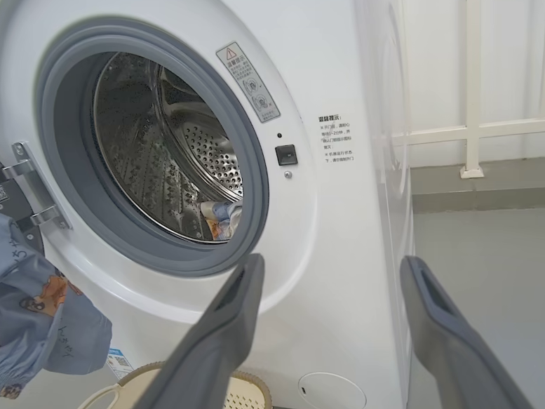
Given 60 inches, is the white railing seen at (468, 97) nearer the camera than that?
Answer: yes
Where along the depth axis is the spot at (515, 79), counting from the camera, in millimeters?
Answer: The camera is 904 millimeters from the spot at (515, 79).
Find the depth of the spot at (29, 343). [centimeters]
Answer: 30.2 centimeters.
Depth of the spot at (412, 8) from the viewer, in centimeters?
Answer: Estimated at 91.8 centimeters.
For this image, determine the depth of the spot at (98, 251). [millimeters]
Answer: 592 millimeters from the camera.
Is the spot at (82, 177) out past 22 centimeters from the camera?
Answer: yes
